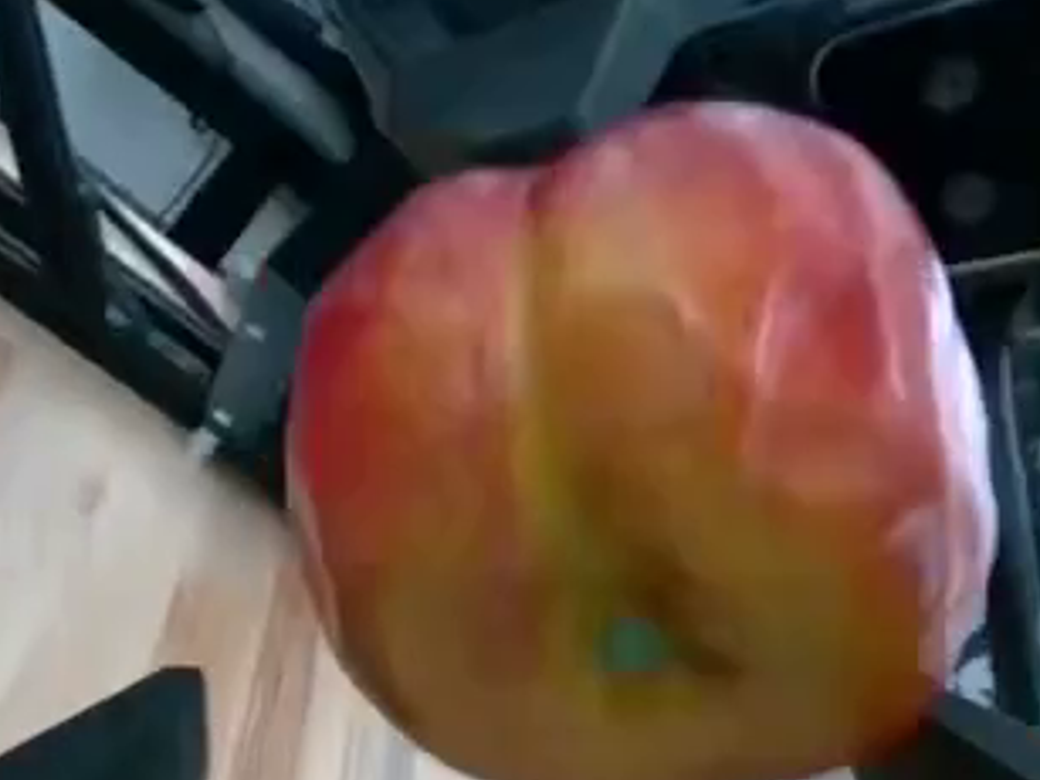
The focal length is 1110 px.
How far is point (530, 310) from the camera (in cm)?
8.8
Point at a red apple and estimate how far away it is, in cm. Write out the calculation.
Position in the image: (645, 503)
Endpoints: (306, 554), (975, 380)
Size in the image = √((975 − 306)² + (554 − 380)²) = 691 px
True size ≈ 5.6 cm
Distance = focal length × true size ÷ size in the image = 1110 × 5.6 ÷ 691 = 9.0 cm
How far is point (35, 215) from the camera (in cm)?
49.4
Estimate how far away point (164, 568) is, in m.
0.46
